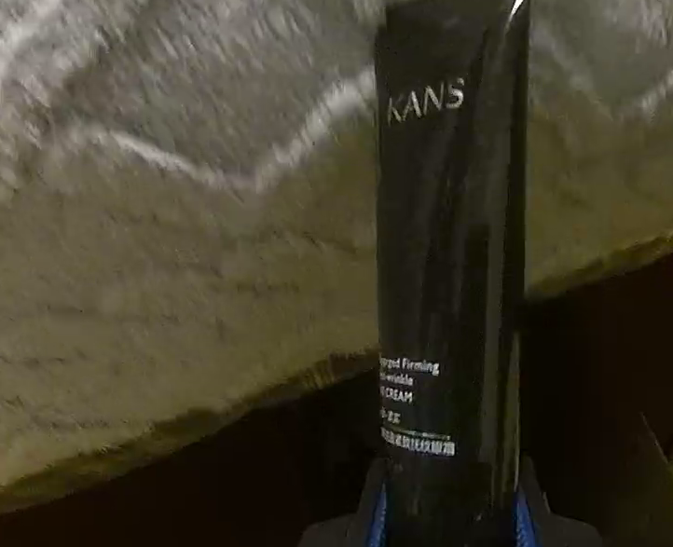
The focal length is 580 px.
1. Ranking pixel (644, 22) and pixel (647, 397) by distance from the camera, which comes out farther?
Pixel (647, 397) is more distant.
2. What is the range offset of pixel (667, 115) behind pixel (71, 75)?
That's about 4.5 centimetres.
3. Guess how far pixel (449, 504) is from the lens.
About 8.7 centimetres.
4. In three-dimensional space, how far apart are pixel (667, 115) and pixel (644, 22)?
Just about 3.4 centimetres.
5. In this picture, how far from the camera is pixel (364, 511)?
About 9.4 centimetres.
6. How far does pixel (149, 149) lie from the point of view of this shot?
The depth is 11.0 centimetres.
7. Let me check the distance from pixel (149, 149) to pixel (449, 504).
8.7 centimetres
